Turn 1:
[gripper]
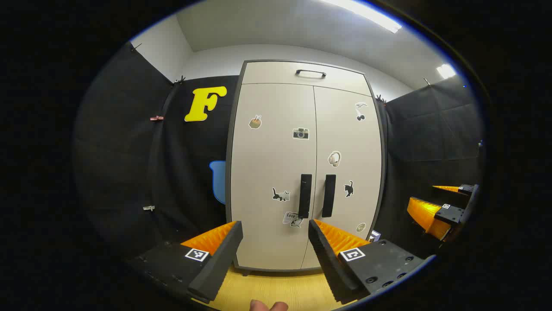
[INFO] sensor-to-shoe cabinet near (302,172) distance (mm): 391
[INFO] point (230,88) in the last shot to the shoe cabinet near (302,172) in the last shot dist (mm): 839
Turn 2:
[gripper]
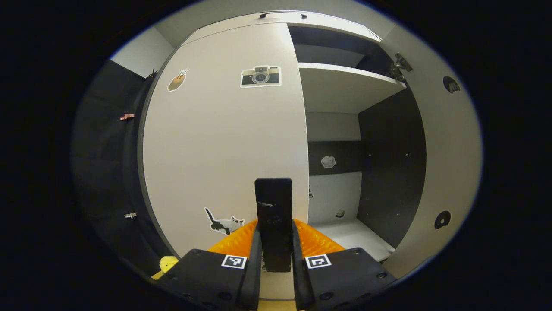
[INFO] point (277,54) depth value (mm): 140
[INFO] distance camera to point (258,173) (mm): 143
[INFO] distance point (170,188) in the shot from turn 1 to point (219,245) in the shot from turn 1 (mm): 928
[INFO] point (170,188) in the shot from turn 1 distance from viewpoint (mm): 721
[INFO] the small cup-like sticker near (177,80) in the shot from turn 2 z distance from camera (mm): 146
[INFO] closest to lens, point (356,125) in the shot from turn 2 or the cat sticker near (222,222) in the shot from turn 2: cat sticker near (222,222) in the shot from turn 2
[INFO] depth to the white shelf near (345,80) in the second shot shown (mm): 201
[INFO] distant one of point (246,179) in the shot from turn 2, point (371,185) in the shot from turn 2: point (371,185) in the shot from turn 2
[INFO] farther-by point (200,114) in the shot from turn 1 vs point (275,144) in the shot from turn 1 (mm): 386
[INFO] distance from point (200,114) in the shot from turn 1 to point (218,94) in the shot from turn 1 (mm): 204
